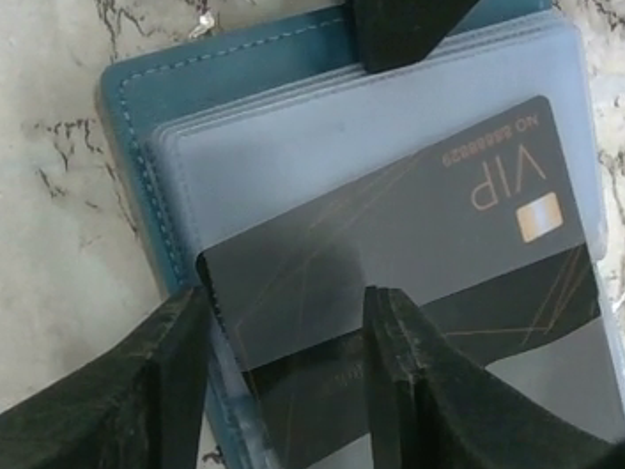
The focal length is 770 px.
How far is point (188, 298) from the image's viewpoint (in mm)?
134

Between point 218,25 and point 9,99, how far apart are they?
0.05m

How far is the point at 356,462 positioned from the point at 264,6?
0.334 feet

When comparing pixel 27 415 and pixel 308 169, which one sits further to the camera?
pixel 308 169

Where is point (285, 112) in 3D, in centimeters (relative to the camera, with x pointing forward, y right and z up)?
(15.7, -0.5, 2.5)

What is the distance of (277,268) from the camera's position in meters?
0.16

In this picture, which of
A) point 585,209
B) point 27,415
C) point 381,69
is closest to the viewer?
point 27,415

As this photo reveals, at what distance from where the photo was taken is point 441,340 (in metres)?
0.11

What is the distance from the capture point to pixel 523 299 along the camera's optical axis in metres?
0.17

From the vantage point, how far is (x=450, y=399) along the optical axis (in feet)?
0.29

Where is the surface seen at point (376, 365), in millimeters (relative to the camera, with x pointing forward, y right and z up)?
(130, 11, -22)

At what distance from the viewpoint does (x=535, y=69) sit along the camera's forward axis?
0.17 meters

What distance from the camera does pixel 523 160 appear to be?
0.17m

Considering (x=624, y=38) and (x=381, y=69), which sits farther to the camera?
(x=624, y=38)

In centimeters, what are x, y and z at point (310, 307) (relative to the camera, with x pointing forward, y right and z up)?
(16.0, 0.0, -1.5)

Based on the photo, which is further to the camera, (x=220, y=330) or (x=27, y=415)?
(x=220, y=330)

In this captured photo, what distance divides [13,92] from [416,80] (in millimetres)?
83

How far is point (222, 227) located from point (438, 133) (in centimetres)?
5.0

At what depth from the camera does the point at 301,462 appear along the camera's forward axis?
16.5 centimetres

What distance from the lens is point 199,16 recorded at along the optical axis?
0.16 meters

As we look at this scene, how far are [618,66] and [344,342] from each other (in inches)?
4.10

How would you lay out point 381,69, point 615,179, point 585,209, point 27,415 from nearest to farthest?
point 27,415, point 381,69, point 585,209, point 615,179

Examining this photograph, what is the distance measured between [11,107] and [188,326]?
6.7 centimetres
